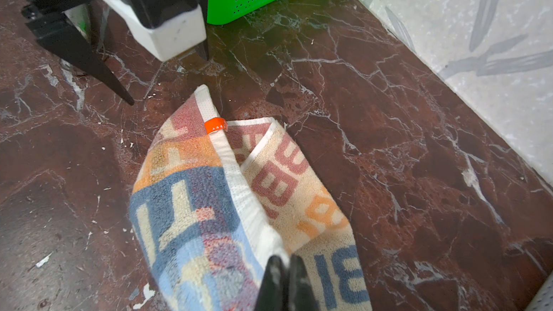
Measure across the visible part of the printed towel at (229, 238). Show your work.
True size: about 16.5 cm
Opposite edges: (152, 272), (330, 194)
Size in the image = sqrt((330 - 152)^2 + (272 - 194)^2) = 194 px
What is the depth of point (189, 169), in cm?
18.5
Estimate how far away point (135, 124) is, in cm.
26.6
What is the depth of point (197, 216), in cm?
16.0
